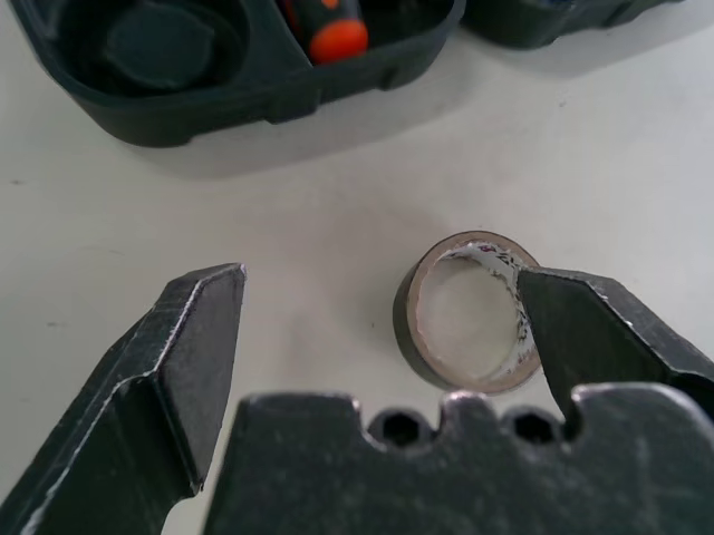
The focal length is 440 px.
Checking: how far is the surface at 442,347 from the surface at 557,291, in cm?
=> 6.7
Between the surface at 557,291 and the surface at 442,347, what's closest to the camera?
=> surface at 557,291
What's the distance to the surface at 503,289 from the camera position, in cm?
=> 16.0
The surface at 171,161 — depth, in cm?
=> 14.9
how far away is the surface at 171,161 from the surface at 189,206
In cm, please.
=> 1.8
